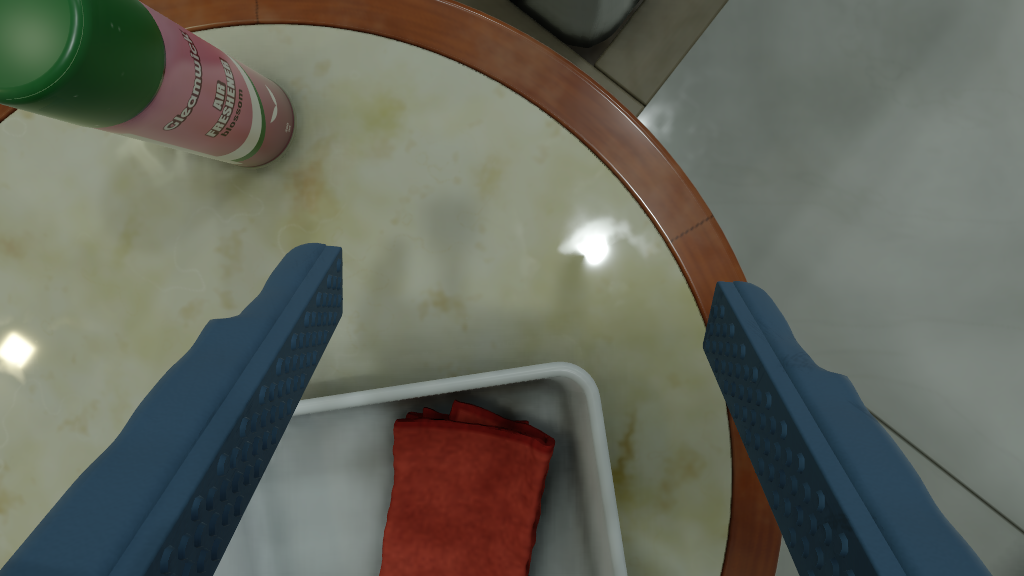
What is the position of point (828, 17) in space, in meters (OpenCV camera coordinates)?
(0.409, -0.349, 0.980)

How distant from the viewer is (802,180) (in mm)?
993

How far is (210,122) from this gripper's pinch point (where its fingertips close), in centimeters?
25.0

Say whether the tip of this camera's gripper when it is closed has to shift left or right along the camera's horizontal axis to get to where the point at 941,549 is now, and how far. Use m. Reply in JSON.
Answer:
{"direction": "right", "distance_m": 0.049}

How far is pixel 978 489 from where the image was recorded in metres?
1.01

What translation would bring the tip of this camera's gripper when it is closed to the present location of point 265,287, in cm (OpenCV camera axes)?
(-5.0, -0.2, -2.4)

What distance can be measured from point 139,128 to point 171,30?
42 millimetres

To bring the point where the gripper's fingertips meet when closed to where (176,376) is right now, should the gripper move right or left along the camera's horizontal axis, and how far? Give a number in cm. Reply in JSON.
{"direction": "left", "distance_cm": 5.3}

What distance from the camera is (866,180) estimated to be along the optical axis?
3.249ft

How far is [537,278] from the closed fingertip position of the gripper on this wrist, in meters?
0.29

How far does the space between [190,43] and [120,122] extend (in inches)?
2.03

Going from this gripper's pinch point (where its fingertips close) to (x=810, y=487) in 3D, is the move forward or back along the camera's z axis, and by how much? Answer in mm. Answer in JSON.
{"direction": "back", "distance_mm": 59}

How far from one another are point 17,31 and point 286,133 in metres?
0.20

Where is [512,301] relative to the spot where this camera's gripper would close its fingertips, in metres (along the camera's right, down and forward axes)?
(-0.003, 0.006, 0.296)

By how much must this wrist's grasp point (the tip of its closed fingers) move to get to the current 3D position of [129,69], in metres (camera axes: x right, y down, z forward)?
(-0.143, -0.082, 0.109)

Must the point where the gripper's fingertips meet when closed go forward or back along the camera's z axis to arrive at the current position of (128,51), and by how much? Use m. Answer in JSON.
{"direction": "forward", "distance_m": 0.105}

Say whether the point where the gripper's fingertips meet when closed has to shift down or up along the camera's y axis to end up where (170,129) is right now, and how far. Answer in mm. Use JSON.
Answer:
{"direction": "up", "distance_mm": 72}

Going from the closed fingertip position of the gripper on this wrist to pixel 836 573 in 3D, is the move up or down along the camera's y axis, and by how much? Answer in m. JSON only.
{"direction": "down", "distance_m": 0.035}

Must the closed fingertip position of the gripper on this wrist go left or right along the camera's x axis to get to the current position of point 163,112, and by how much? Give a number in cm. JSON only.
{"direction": "left", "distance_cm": 14.8}

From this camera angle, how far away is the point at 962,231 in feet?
3.25
